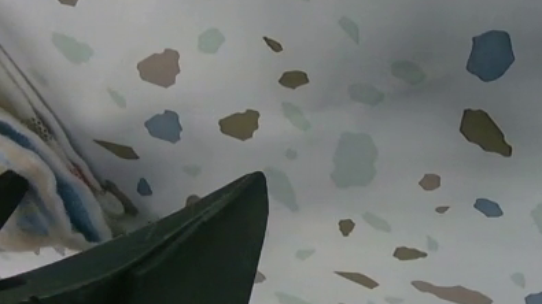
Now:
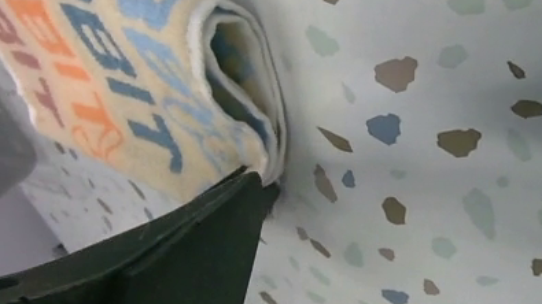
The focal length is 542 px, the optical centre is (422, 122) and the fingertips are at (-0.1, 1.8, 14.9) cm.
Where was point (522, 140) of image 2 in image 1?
[297, 111]
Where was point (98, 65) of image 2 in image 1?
out of view
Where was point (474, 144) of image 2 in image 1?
[255, 124]
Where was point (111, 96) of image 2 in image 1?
out of view
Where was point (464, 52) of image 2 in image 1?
[220, 35]
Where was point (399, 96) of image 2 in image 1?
[170, 91]
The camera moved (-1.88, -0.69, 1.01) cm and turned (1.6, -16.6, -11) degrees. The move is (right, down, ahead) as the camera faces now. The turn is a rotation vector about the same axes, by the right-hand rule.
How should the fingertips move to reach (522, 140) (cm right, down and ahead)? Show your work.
In image 1: (297, 111)
Lens distortion: small
With the camera's turn undone = (297, 111) rotated by (-1.6, 16.6, 11) degrees = (458, 118)
Shift in x = 458 - 522 = -64 px
Pixels from centre = 458 - 422 = 36 px
Depth = (focal length × move right - pixels from centre × move ahead) / shift = (542 × (-1.88) - 36 × 1.01) / (-64) = (-1018.96 - 36.36) / (-64) = -1055.32 / (-64) = 16.5 cm
Right of the camera = (x - centre x) × depth / focal length = (522 - 422) × 16.5 / 542 = 3.0 cm
Down from the camera = (y - centre y) × depth / focal length = (140 - 122) × 16.5 / 542 = 0.5 cm
From the fingertips = (right, down, depth) - fingertips = (3.0, 0.5, 16.5) - (-0.1, 1.8, 14.9) = (3.1, -1.3, 1.6) cm
If I closed now, would that point be between the fingertips? no
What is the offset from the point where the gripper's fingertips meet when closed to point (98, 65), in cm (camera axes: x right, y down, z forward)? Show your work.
In image 1: out of view, so can't triangulate
Depth by eye ≈ 27.1 cm
Right of the camera ≈ -16.4 cm
Down from the camera ≈ -2.9 cm
From the fingertips = (right, down, depth) - fingertips = (-16.4, -2.9, 27.1) - (-0.1, 1.8, 14.9) = (-16.3, -4.7, 12.2) cm
If I closed now, would that point be between the fingertips? no
